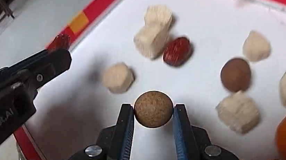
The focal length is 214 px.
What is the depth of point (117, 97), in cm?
18.3
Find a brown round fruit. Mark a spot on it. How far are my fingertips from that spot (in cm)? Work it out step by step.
Where the fingertips would meet: pixel (154, 113), depth: about 12.9 cm
Brown round fruit: pixel (153, 109), depth: about 11.5 cm
Forward = object depth - fingertip depth = 11.5 - 12.9 = -1.4 cm
Right of the fingertips: about -0.1 cm
Down from the fingertips: about -0.7 cm
Total distance = sqrt(forward^2 + right^2 + down^2) = sqrt((-1.4)^2 + (-0.1)^2 + (-0.7)^2) = 1.6 cm
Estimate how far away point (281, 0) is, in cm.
18.2
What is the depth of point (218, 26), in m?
0.200
